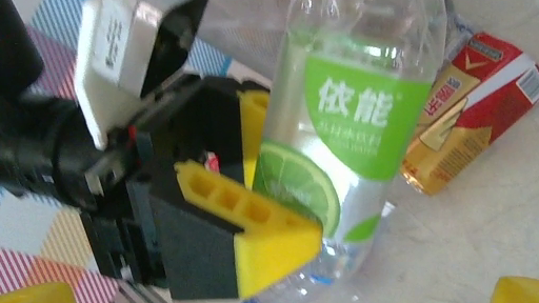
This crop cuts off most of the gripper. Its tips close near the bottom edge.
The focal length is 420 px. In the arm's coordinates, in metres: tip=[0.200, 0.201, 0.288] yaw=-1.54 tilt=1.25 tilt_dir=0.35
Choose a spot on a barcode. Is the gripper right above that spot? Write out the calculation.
Barcode: at (531, 83)
Where the gripper would land: below the picture
Gap right in the picture ≈ 0.051 m
Gap up in the picture ≈ 0.210 m
Picture right, in the arm's axes = (cos(yaw), sin(yaw)) = (cos(-1.54), sin(-1.54)) = (0.031, -1.000)
Picture up, in the arm's axes = (-sin(yaw), cos(yaw)) = (1.000, 0.031)
Move = gap right × picture right + gap up × picture up = 0.051 × (0.031, -1.000) + 0.210 × (1.000, 0.031) = (0.212, -0.044) m
Goal = tip + move = (0.200, 0.201) + (0.212, -0.044) = (0.412, 0.157) m
Length of the move = √(0.212² + (-0.044)²) = 0.217 m
Lined up (within 0.02 m)? 0.217 ≥ 0.02, so no
